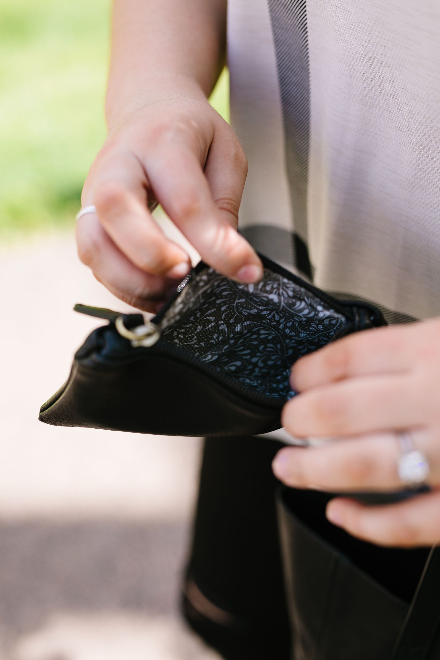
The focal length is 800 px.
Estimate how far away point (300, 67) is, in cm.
39.1
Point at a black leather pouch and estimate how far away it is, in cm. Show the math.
Location: (203, 356)
Endpoints: (39, 414), (375, 308)
Size in pixels = sqrt((375 - 39)^2 + (414 - 308)^2) = 352 px
Physical size: about 14.9 cm
Depth = focal length * physical size / size in pixels = 800 * 14.9 / 352 = 33.9 cm
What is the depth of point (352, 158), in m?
0.376
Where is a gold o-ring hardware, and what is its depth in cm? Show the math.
Location: (138, 333)
Endpoints: (115, 327), (158, 338)
Size in pixels = sqrt((158 - 115)^2 + (338 - 327)^2) = 44 px
Physical size: about 1.7 cm
Depth = focal length * physical size / size in pixels = 800 * 1.7 / 44 = 30.9 cm
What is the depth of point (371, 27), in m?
0.336
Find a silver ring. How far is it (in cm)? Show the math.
Location: (411, 461)
Endpoints: (402, 431), (418, 485)
Size in pixels = sqrt((418 - 402)^2 + (485 - 431)^2) = 56 px
Physical size: about 1.9 cm
Depth = focal length * physical size / size in pixels = 800 * 1.9 / 56 = 27.1 cm
